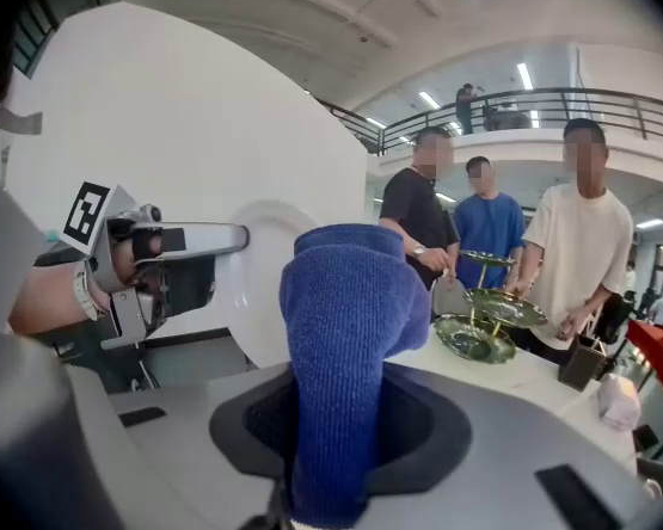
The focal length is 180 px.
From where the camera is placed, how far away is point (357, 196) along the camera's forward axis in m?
2.045

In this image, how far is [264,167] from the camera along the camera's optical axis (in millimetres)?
1418

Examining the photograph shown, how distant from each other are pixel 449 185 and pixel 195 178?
5.085 m

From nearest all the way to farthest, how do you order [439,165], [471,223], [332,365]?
[332,365], [439,165], [471,223]

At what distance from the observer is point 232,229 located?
0.143 m

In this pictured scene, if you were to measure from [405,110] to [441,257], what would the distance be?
725.8cm

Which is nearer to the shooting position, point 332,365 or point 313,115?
point 332,365

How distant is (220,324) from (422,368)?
1813 millimetres

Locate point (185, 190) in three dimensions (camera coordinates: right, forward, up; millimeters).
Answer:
(-1098, 1106, 566)

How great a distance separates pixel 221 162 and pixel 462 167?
142.23 inches

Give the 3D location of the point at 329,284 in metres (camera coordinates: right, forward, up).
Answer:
(-0.001, 0.080, -0.009)

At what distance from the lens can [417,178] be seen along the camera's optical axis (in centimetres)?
77.5

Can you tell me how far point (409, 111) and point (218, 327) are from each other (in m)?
7.922

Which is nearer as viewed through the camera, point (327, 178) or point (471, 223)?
point (471, 223)

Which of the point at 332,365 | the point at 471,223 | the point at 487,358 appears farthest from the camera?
the point at 471,223

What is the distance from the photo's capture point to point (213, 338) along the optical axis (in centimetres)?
157.5

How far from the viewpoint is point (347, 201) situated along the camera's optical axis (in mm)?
1975

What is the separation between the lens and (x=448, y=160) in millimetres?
688

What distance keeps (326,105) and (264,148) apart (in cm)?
296.2

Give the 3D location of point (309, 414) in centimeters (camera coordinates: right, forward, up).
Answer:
(-1.1, 7.2, -7.3)

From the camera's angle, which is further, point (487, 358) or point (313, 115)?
point (313, 115)

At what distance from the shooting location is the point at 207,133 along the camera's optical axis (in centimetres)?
107.2

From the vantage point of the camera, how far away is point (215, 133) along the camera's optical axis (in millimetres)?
1110
